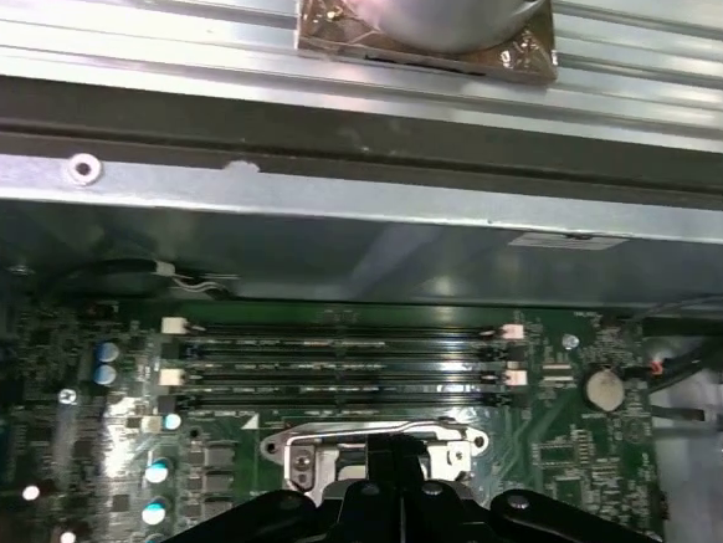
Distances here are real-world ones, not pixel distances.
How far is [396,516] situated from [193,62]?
0.247 metres

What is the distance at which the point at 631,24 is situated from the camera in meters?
0.328

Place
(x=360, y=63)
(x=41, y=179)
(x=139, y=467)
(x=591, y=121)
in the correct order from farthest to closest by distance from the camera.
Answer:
1. (x=591, y=121)
2. (x=360, y=63)
3. (x=139, y=467)
4. (x=41, y=179)

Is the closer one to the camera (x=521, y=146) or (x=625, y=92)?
(x=521, y=146)

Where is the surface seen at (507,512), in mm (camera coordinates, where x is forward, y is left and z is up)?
(106, -31, -52)

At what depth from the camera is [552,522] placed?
0.327 ft

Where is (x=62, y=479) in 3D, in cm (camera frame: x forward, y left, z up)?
(19.3, 11.8, -8.2)

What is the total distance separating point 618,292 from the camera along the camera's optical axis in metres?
0.212

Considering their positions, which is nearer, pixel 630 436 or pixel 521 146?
pixel 521 146

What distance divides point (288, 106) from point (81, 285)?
146 mm

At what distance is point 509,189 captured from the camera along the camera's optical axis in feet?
0.284

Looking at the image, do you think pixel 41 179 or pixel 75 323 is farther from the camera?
pixel 75 323

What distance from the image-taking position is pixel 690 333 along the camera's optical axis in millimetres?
280

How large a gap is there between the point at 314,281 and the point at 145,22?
18.3 centimetres

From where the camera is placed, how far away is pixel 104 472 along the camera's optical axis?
196 millimetres

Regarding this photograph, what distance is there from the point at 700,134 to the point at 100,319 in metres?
0.370

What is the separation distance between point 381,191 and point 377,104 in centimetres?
21.5

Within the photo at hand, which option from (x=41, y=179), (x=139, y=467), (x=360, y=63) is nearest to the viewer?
(x=41, y=179)

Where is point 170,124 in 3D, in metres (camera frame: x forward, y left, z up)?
(0.076, 0.030, 0.023)

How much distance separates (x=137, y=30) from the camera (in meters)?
0.258

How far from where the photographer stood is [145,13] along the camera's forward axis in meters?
0.261

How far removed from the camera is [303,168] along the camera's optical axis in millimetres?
80

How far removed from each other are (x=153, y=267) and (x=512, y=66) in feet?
0.776
